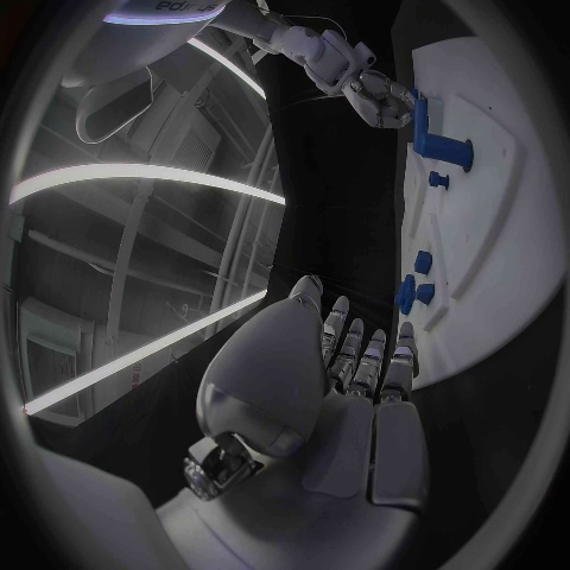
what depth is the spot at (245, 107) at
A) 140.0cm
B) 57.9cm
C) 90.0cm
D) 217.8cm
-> D)
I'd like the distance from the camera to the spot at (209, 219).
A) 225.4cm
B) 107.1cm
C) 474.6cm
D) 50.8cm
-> A)
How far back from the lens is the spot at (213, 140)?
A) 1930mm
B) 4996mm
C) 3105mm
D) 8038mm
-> A)
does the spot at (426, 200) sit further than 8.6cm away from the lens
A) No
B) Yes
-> B)
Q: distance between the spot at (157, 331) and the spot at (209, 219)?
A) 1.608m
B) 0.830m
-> A)
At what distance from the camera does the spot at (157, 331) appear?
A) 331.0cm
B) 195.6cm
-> B)
